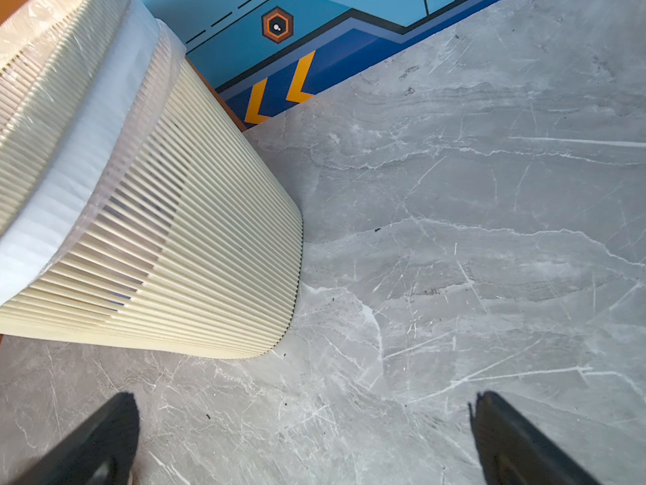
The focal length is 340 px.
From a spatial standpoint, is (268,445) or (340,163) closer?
(268,445)

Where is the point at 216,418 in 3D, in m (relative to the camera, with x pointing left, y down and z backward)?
(0.119, 0.180, -0.387)

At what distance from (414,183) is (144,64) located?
0.289m

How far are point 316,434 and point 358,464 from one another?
45mm

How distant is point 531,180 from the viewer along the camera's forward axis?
0.339 metres

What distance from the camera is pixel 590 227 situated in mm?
304

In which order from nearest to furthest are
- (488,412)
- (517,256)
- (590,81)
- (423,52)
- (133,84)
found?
(488,412) < (133,84) < (517,256) < (590,81) < (423,52)

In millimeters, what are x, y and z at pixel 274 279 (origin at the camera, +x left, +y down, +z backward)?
(51, 35, -355)

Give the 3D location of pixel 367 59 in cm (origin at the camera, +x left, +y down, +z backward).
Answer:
(-6.6, -25.9, -50.2)

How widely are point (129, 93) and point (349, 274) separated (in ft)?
0.869

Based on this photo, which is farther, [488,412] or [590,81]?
[590,81]

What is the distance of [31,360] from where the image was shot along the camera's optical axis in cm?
57.7

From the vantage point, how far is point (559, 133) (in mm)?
343

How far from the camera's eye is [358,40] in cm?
47.7

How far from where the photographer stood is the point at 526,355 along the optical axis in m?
0.291

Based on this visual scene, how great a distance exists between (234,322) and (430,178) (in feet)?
0.828

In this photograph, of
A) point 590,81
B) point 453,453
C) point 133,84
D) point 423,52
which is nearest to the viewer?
point 133,84

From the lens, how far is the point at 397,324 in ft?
1.123

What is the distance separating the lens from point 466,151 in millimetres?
378

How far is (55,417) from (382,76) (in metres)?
0.661

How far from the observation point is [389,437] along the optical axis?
0.310 m

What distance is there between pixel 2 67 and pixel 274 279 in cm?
32.5

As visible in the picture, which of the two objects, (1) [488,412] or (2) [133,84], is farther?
(2) [133,84]
